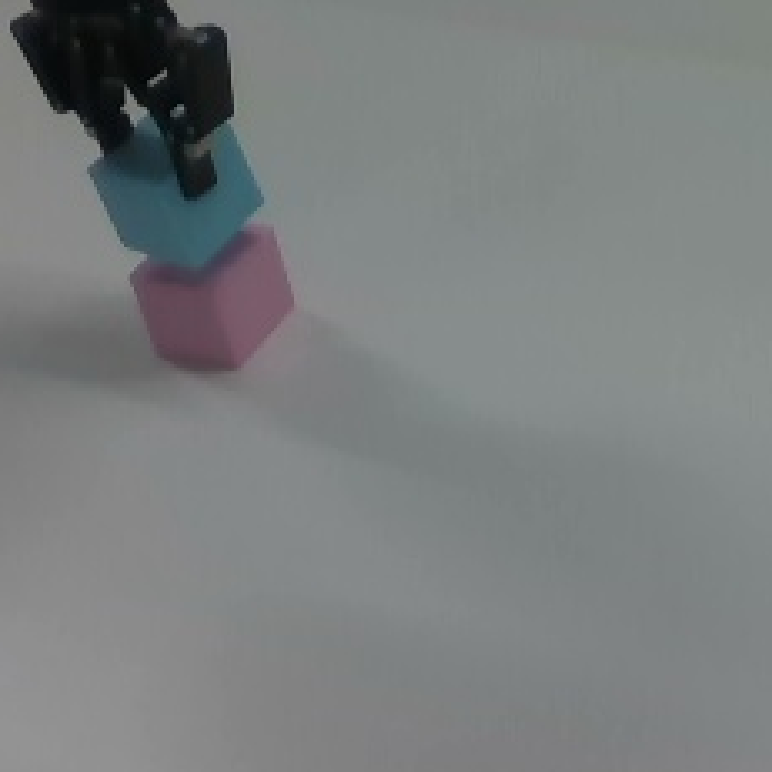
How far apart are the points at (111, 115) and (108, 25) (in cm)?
8.0
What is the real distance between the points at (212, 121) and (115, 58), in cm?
6.1
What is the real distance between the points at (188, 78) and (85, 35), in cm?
7.2
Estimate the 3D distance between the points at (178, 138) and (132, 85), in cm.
3.8
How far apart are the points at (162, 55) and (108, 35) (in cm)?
3.0
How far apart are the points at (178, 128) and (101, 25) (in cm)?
6.9
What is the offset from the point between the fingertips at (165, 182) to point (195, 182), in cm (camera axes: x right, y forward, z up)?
2.3, -2.7, 0.0
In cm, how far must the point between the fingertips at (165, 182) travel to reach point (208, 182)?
3.9
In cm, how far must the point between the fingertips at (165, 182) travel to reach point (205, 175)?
4.1
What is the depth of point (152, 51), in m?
1.085
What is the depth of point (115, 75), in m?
1.110
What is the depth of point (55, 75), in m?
1.142
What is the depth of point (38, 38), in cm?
113.4
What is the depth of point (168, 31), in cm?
107.9
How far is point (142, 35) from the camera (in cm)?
107.9
